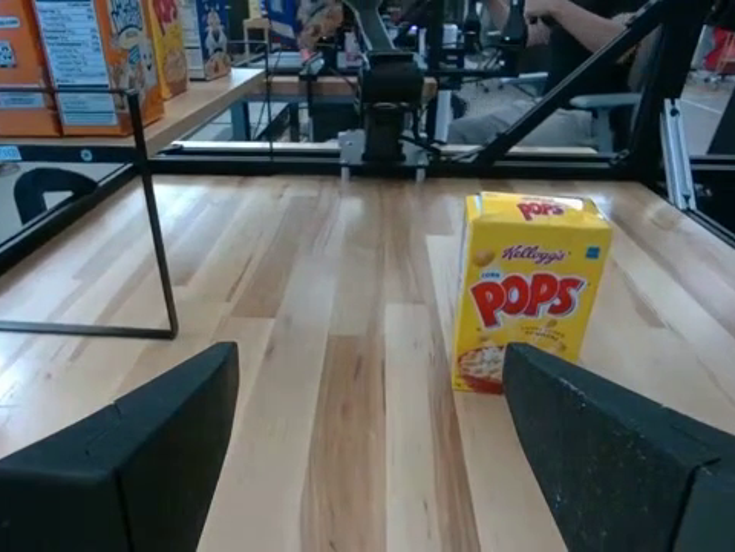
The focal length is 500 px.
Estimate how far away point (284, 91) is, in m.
1.747
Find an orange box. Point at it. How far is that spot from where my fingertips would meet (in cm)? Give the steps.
Where the fingertips would meet: at (378, 367), depth ≈ 11.0 cm
Orange box: at (95, 32), depth ≈ 29.4 cm
Ahead = object depth − fingertip depth = 29.4 − 11.0 = 18.4 cm
Right of the fingertips ≈ -15.2 cm
Down from the fingertips ≈ -16.7 cm
Distance = √(ahead² + right² + down²) = √(18.4² + (-15.2)² + (-16.7)²) = 29.1 cm
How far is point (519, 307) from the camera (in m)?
0.292
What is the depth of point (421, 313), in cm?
41.1
